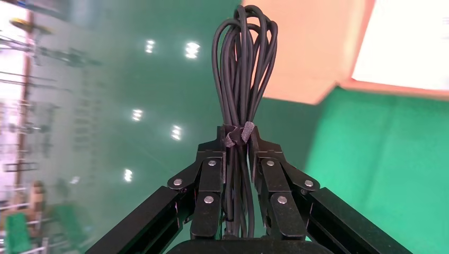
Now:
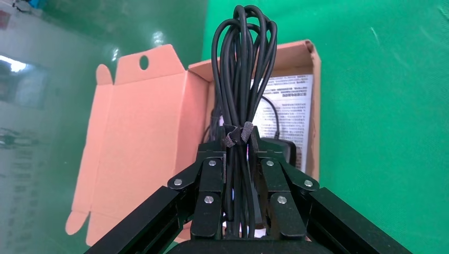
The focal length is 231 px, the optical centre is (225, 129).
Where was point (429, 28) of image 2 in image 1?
out of view
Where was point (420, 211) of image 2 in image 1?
out of view
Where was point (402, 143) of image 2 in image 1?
out of view
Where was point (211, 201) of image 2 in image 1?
on the gripper
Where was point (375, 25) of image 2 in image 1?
out of view
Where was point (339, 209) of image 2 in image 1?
on the gripper
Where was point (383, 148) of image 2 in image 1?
out of view
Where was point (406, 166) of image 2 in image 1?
out of view
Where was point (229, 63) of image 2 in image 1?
moved
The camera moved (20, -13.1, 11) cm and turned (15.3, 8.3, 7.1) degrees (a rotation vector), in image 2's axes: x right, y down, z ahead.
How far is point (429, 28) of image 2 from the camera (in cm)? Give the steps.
Same point in image 1: out of view, so can't triangulate
Estimated depth ≈ 22.6 cm
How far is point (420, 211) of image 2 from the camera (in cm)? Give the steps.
Same point in image 1: out of view, so can't triangulate
Estimated depth ≈ 21.1 cm
